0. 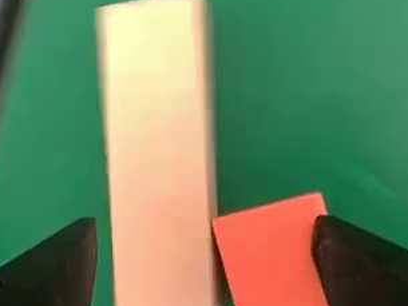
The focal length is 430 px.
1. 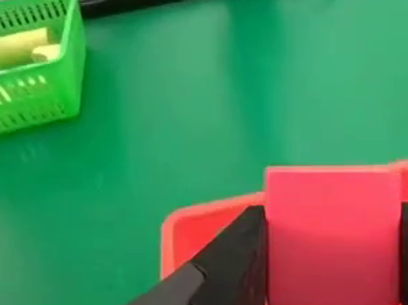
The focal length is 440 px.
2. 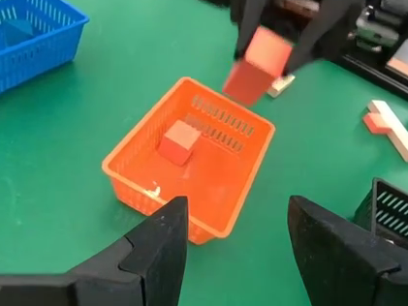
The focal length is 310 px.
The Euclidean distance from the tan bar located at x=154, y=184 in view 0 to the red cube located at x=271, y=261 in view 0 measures four centimetres.
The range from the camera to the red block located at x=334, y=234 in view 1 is nine centimetres.
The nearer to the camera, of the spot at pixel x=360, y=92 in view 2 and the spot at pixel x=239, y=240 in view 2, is the spot at pixel x=239, y=240 in view 2.
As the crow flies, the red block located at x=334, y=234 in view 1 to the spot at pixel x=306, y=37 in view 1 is thirty-two centimetres.
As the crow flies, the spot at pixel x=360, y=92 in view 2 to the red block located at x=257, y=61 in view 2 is forty centimetres.
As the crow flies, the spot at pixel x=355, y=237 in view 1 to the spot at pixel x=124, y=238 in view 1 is nineteen centimetres.
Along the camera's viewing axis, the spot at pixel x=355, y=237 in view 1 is nine centimetres out.
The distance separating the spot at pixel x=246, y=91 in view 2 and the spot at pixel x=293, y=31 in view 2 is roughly eight centimetres.
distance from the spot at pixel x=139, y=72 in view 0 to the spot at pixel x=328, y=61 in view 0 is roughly five centimetres
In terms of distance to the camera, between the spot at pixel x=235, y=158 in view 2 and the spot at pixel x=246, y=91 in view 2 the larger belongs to the spot at pixel x=235, y=158 in view 2.
